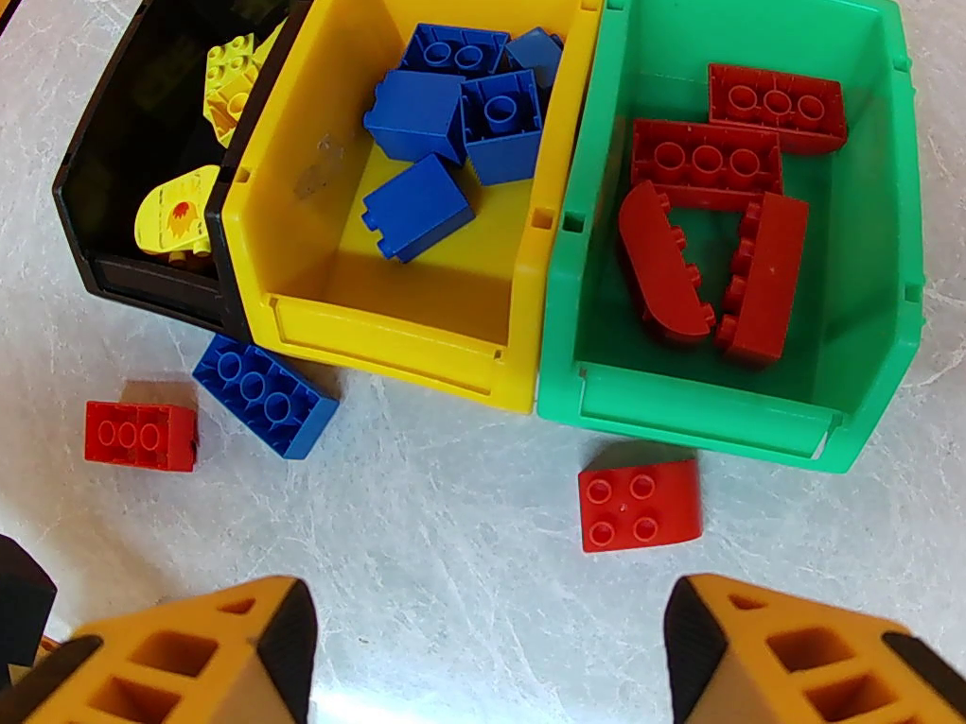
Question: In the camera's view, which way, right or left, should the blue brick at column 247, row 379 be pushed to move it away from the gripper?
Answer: left

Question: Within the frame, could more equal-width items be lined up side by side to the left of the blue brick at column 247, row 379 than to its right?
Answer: no

